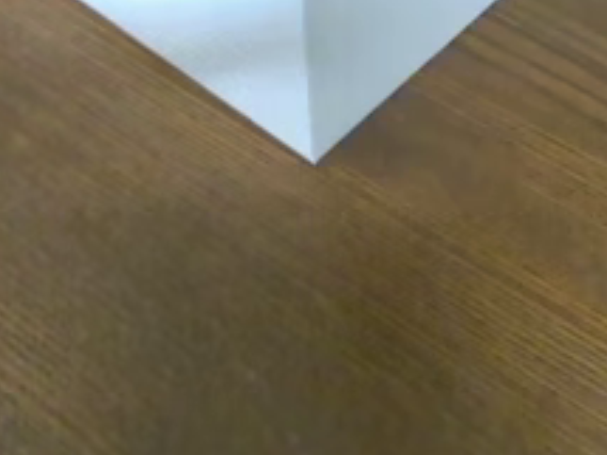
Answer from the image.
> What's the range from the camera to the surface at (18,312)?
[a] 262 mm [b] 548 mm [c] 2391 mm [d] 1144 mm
[a]
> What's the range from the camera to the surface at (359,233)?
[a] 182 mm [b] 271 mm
[b]
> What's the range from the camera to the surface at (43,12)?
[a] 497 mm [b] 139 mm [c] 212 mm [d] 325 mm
[d]
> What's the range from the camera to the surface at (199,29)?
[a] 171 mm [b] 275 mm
[b]
